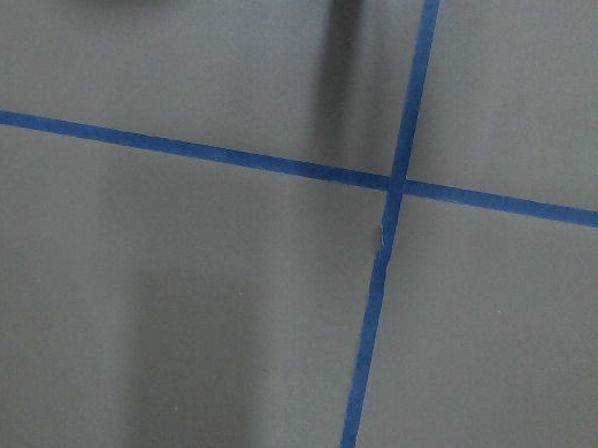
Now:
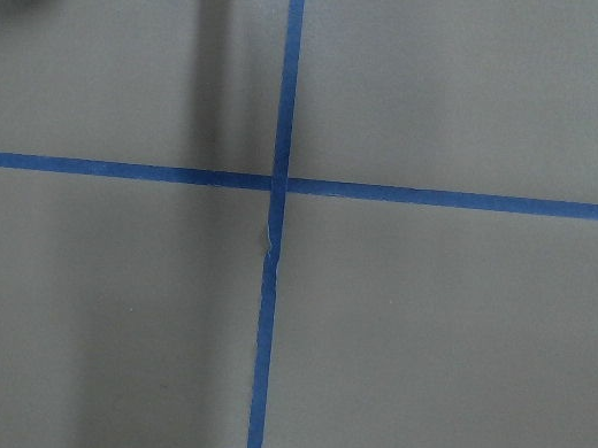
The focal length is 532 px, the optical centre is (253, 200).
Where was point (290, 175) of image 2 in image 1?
[409, 177]
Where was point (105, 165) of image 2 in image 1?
[225, 153]
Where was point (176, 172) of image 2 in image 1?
[295, 165]
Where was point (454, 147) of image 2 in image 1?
[580, 163]
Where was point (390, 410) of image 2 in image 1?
[487, 416]
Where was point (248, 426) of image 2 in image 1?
[345, 417]
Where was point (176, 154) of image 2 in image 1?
[296, 147]
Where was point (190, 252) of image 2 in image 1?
[302, 244]
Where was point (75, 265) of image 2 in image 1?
[189, 247]
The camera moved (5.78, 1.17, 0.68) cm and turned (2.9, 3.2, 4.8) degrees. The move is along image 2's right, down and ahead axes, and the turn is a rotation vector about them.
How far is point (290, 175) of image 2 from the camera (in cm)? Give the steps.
Match in image 1: (409, 177)
Lens distortion: small
Without the rotation = (409, 177) rotated by (-2.9, -3.2, -4.8) degrees = (376, 193)
Shift in x = 376 - 290 = 86 px
Pixels from centre = 376 - 253 = 123 px
Depth = (focal length × move right - pixels from centre × move ahead) / shift = (532 × 5.78 - 123 × 0.68) / 86 = (3074.96 - 83.64) / 86 = 2991.32 / 86 = 34.8 cm
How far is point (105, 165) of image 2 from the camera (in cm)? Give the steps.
Match in image 1: (225, 153)
Lens distortion: small
Without the rotation = (225, 153) rotated by (-2.9, -3.2, -4.8) degrees = (193, 184)
Shift in x = 193 - 105 = 88 px
Pixels from centre = 193 - 253 = -60 px
Depth = (focal length × move right - pixels from centre × move ahead) / shift = (532 × 5.78 - (-60) × 0.68) / 88 = (3074.96 - (-40.8)) / 88 = 3115.76 / 88 = 35.4 cm
